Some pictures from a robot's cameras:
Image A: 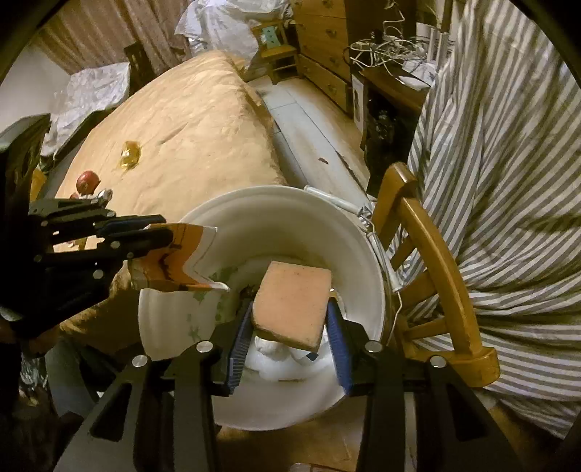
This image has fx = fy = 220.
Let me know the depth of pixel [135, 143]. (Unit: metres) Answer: 0.436 metres
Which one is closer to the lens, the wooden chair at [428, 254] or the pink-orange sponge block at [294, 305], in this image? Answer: The pink-orange sponge block
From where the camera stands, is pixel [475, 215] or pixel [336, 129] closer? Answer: Pixel [475, 215]
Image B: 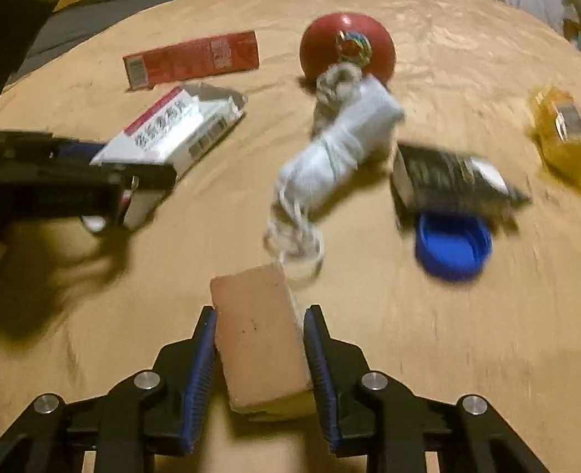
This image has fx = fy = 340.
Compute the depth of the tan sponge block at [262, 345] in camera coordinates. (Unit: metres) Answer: 0.104 metres
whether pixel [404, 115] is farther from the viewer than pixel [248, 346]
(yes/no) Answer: Yes
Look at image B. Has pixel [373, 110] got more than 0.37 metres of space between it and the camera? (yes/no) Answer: No
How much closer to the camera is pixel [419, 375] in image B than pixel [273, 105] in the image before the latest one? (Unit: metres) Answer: 1.204 metres
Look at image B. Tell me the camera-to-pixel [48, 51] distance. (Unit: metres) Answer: 0.527 metres
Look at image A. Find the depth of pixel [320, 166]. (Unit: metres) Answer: 0.993 metres
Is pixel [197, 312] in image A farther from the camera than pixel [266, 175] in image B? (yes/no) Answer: Yes
